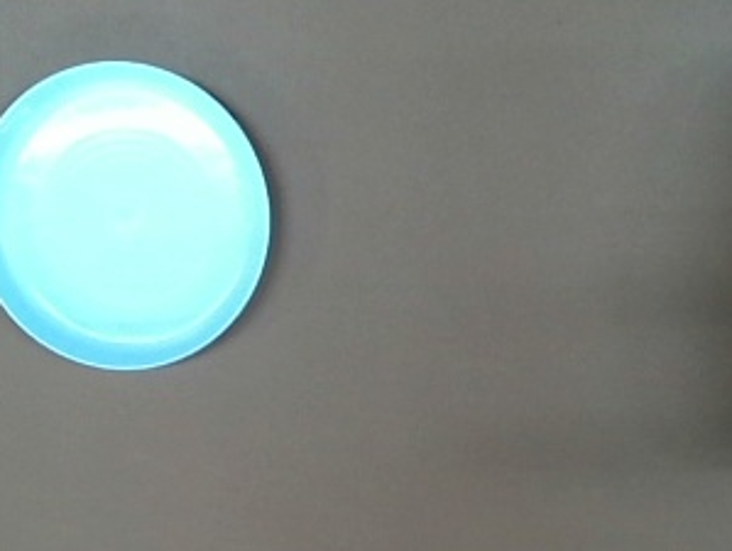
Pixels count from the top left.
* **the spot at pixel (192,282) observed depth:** 59.2cm
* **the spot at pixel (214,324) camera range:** 58.4cm
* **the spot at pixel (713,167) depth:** 58.4cm
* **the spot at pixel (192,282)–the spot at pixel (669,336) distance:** 29.8cm
